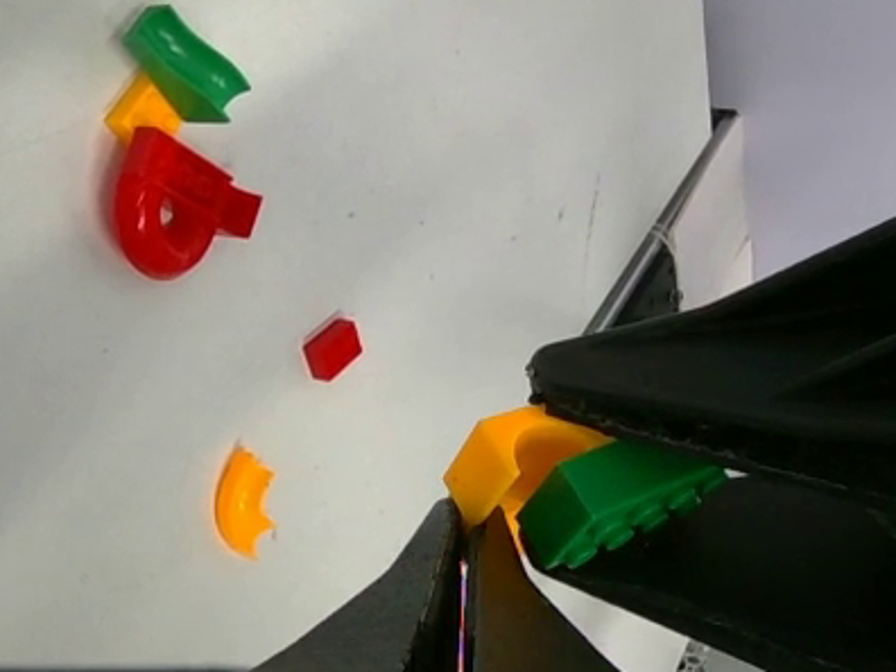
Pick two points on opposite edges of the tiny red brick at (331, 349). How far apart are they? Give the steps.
Real size ≈ 2.7 cm
Edges: (309, 368), (357, 327)
Size in pixels = √((357 - 309)² + (368 - 327)²) = 63 px
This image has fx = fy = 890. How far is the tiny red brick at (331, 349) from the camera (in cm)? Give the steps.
Depth = focal length · real size / size in pixels = 890 · 2.7 / 63 = 38.1 cm
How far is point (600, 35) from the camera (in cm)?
53.9
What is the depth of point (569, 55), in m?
0.509
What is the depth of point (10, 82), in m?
0.239
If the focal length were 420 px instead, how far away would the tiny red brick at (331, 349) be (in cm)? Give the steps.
Depth = focal length · real size / size in pixels = 420 · 2.7 / 63 = 18.0 cm
